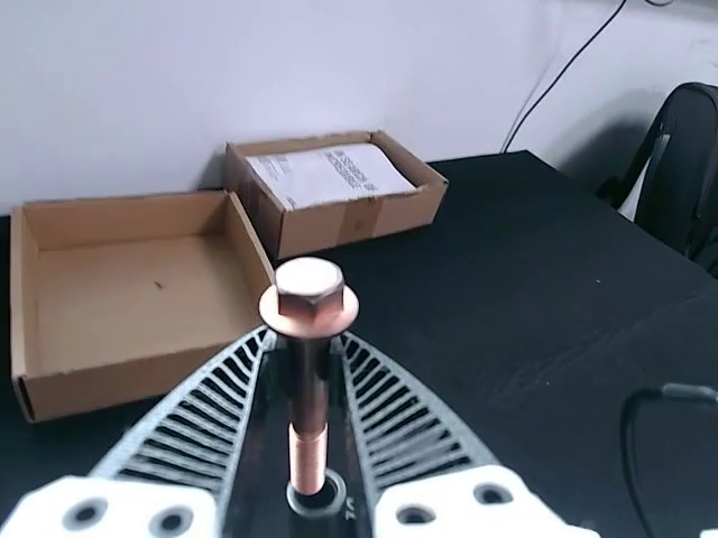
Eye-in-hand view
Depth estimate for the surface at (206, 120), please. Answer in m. That's 0.454 m.
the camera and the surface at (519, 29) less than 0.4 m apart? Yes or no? No
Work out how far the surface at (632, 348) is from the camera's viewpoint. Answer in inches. It's 18.6 in away.
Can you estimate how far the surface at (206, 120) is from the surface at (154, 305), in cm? Somewhere around 18.7 cm.
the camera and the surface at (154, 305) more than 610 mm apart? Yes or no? No
